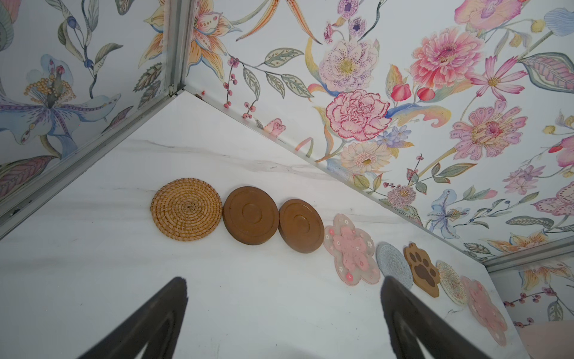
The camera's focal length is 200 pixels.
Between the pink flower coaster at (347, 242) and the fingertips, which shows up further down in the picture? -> the fingertips
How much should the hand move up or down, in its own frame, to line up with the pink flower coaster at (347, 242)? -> down: 9.9in
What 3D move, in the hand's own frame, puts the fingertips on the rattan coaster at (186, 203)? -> left: 6.3in; down: 4.1in; forward: 8.7in
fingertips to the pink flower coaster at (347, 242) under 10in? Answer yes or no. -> no
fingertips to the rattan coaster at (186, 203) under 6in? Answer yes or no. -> no
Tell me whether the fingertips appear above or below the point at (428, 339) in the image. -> above
